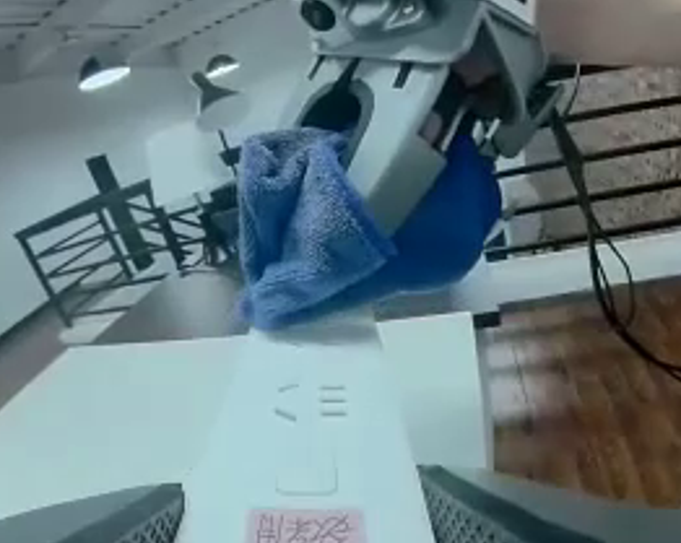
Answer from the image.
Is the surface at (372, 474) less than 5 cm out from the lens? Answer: no
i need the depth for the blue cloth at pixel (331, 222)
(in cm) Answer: approx. 14.3 cm
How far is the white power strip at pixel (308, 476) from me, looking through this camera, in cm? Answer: approx. 10.3 cm
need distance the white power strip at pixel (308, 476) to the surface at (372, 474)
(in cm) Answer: approx. 1.8 cm
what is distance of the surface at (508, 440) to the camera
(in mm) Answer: approx. 1125 mm
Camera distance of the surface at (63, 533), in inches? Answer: approx. 2.3 in
